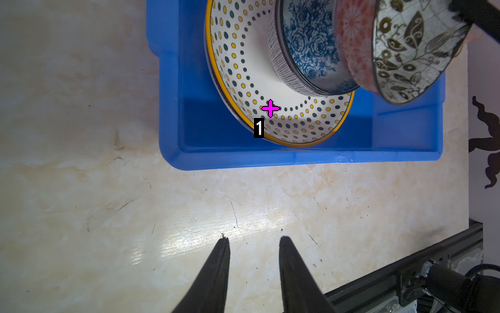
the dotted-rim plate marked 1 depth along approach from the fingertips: 150 mm
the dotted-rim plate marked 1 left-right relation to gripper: right
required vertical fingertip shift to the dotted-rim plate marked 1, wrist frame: up: 34 mm
